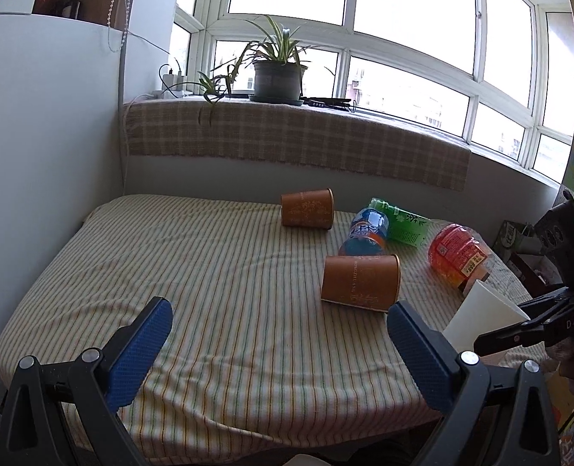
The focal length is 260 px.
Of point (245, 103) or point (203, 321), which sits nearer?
point (203, 321)

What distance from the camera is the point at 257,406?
7.00 inches

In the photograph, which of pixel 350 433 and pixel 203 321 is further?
pixel 203 321

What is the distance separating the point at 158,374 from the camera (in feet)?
0.604

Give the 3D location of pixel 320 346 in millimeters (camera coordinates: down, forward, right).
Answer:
(114, 244, 34)

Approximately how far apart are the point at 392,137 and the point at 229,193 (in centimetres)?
41.8

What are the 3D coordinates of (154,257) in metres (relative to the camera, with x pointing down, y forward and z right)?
(0.035, 0.324, -0.180)

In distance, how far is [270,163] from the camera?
22.99 inches

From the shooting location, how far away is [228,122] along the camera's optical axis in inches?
21.01

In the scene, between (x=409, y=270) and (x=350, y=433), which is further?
(x=409, y=270)

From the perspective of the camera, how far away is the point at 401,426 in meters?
0.184

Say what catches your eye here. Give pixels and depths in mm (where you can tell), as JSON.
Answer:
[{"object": "window", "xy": [361, 10]}, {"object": "striped table", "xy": [213, 277], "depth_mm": 312}]

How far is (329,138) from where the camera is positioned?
1.843 feet

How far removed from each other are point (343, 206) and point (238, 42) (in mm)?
1023

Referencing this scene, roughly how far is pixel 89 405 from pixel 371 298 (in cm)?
26.5

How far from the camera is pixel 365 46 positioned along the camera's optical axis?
1032 mm

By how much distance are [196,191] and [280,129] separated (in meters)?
0.249

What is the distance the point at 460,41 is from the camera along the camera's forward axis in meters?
0.997
